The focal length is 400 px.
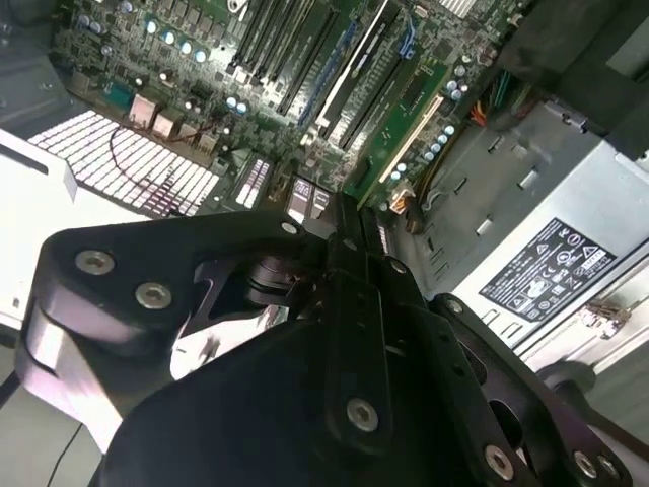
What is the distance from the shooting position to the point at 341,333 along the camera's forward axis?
78 millimetres

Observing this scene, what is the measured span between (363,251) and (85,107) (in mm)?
293

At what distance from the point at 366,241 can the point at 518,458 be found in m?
0.080

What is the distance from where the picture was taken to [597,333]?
1.453ft

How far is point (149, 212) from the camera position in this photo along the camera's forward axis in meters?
0.244

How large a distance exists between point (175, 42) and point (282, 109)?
9.7 cm

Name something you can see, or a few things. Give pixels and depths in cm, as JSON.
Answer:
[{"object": "power supply", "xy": [548, 264], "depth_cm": 23.7}, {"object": "board", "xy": [203, 61], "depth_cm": 31.7}]

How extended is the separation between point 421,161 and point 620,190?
0.556ft

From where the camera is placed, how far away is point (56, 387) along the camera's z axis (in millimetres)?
78

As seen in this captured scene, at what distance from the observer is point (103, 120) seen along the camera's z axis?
1.017 ft

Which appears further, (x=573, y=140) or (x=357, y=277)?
(x=573, y=140)

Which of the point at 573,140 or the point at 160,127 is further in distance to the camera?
the point at 160,127

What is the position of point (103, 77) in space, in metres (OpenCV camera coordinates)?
(-0.182, -0.136, 0.330)

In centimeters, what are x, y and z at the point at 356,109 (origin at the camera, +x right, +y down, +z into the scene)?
(2.8, -11.1, 33.7)

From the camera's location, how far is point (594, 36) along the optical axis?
0.657 ft

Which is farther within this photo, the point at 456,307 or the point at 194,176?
the point at 194,176

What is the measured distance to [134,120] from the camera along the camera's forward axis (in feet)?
1.058

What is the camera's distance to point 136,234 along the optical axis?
8.3cm
